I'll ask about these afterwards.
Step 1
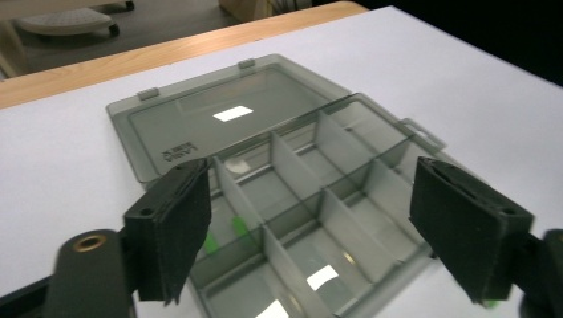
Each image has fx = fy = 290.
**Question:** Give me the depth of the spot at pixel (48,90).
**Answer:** Around 33.4 centimeters

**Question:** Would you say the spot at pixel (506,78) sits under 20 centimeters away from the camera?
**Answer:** Nope

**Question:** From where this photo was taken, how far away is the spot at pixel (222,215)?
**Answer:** Around 21.7 centimeters

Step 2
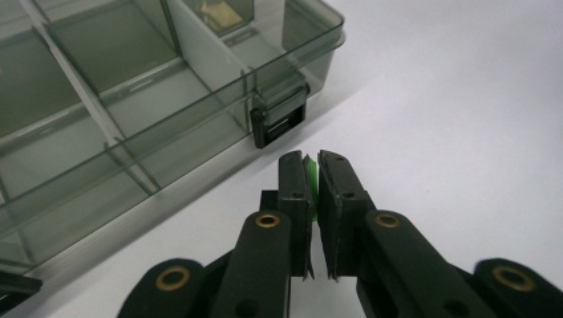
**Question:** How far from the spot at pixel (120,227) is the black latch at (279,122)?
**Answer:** Around 7.6 centimeters

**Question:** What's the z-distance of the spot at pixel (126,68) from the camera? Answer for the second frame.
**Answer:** Around 13.9 centimeters

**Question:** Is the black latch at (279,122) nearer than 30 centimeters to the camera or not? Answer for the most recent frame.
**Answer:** Yep

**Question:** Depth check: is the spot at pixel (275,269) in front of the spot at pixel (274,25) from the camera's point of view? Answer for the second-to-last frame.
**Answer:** Yep

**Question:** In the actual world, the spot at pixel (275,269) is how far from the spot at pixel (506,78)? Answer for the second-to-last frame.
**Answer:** Around 38.6 centimeters

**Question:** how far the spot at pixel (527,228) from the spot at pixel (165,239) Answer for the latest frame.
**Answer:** Around 15.2 centimeters

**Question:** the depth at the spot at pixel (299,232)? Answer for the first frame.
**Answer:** Around 21.1 centimeters

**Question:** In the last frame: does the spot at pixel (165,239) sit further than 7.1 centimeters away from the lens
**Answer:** Yep

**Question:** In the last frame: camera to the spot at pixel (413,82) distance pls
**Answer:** Around 15.9 centimeters

